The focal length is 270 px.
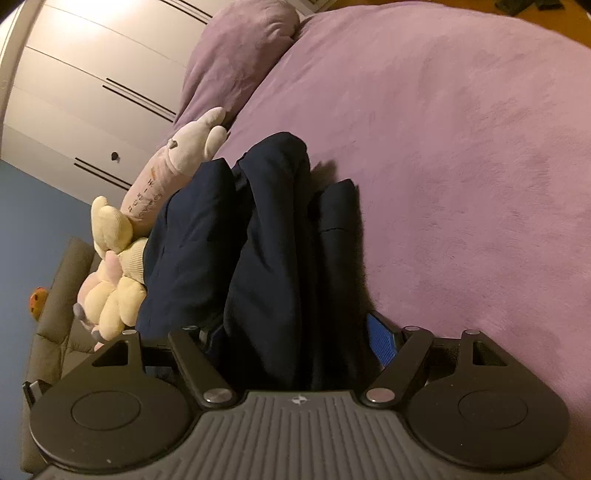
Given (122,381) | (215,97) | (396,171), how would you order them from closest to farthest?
(122,381), (396,171), (215,97)

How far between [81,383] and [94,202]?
105.7 centimetres

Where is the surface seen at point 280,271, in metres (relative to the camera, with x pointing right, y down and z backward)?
(-0.009, 0.010, -0.129)

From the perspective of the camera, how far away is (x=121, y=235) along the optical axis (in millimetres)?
739

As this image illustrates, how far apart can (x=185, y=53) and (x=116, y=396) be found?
2212 millimetres

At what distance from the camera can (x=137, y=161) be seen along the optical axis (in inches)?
78.83

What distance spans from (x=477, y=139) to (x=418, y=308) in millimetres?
99

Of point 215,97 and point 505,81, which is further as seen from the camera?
point 215,97

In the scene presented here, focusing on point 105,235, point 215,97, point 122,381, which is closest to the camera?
point 122,381

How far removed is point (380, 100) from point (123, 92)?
2.257m

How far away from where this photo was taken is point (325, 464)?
0.037 m

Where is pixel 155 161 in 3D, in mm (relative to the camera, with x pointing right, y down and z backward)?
(-418, -256, -692)

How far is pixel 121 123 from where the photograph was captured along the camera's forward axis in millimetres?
1729

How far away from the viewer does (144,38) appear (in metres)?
1.313

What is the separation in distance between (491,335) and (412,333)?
3.7 centimetres

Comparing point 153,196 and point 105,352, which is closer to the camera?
point 105,352

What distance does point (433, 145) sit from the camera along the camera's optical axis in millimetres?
147

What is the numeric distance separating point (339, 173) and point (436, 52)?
0.149 meters

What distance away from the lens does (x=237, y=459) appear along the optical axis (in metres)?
0.038

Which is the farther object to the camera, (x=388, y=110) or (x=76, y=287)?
(x=76, y=287)

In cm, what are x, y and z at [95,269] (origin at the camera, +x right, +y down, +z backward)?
(-149.5, 14.3, -161.1)

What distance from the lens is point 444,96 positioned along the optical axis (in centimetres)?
15.4

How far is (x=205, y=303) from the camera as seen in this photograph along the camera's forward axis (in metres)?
0.129
